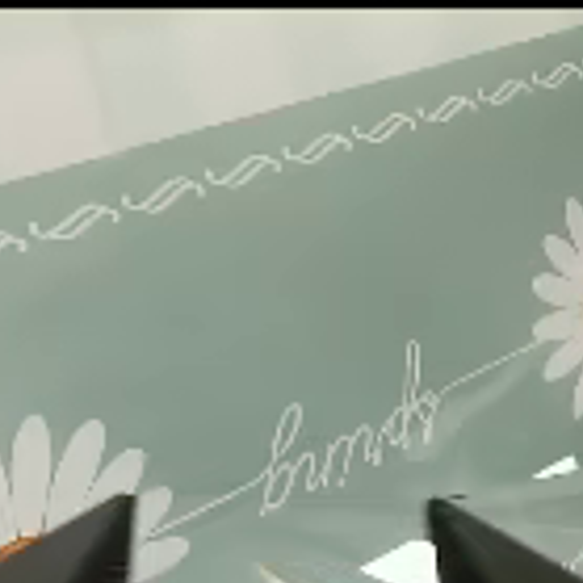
> How far back from the lens is pixel (425, 308)? A rough figure will do.
~17 inches.
> Camera-to-pixel (316, 94) range? A rough figure will do.
~16 inches.
> Please tell me the depth of pixel (320, 400) as seen from the camera. A rough figure will do.
~16 inches.
